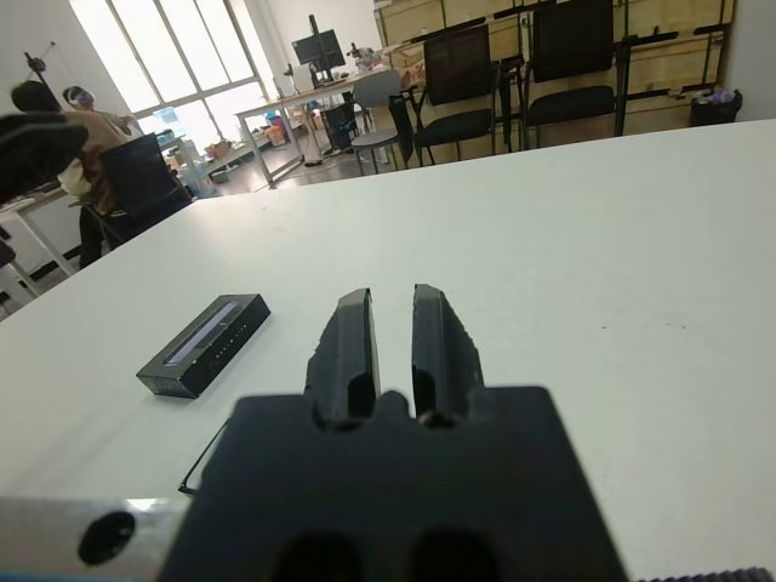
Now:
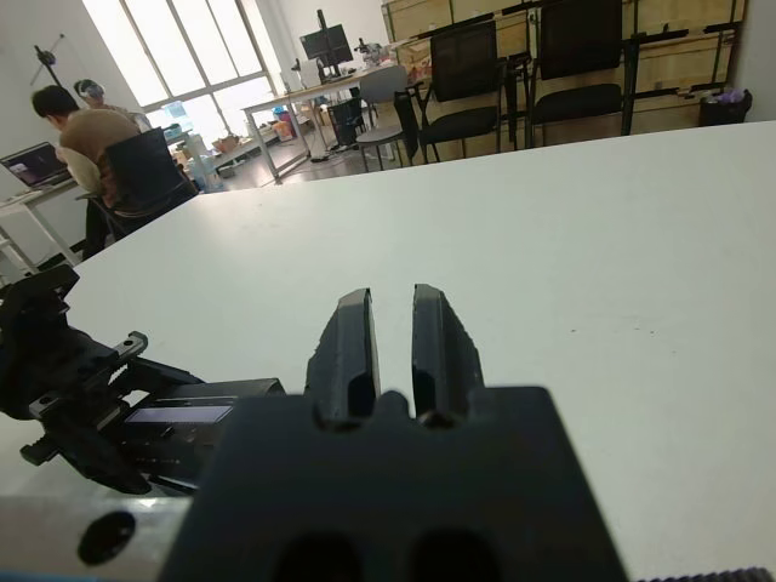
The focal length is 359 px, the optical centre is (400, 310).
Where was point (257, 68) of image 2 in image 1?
[249, 73]
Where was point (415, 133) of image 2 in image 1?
[410, 137]
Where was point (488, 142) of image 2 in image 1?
[482, 144]
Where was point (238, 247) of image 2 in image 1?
[237, 253]
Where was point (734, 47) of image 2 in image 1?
[723, 49]
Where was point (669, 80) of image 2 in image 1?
[661, 81]
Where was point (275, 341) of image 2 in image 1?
[281, 348]
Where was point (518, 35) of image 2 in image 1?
[510, 39]
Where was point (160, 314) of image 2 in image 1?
[160, 322]
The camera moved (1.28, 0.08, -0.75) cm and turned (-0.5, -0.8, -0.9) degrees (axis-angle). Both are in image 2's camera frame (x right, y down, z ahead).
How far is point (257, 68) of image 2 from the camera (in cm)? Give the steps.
Match in image 1: (249, 73)
Lens distortion: small
Corrected for the turn = (249, 73) rotated by (0.5, 0.8, 0.9) degrees = (258, 68)
Shift in x = 258 - 257 = 1 px, too small to triangulate
Depth by eye ≈ 456.5 cm
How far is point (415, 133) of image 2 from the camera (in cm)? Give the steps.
Match in image 1: (410, 137)
Lens distortion: small
Corrected for the turn = (410, 137) rotated by (0.5, 0.8, 0.9) degrees = (418, 133)
Shift in x = 418 - 415 = 3 px, too small to triangulate
Depth by eye ≈ 243.7 cm
